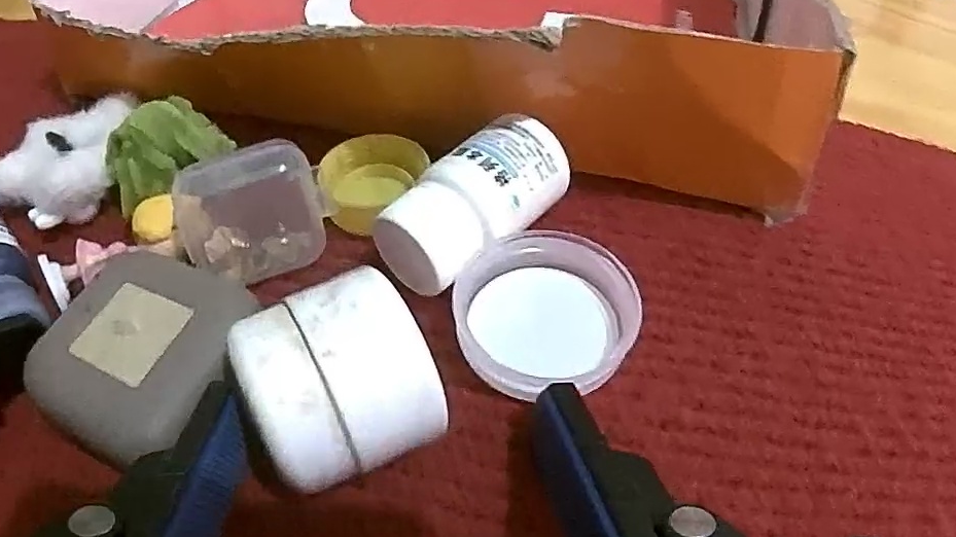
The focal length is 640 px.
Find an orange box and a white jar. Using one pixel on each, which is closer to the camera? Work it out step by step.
Orange box: pixel (445, 86), depth ≈ 15.5 cm
White jar: pixel (335, 376), depth ≈ 10.2 cm
Depths: 10.2 < 15.5
Answer: white jar
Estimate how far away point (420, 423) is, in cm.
10.6
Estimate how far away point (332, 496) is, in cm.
11.3
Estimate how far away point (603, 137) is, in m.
0.16
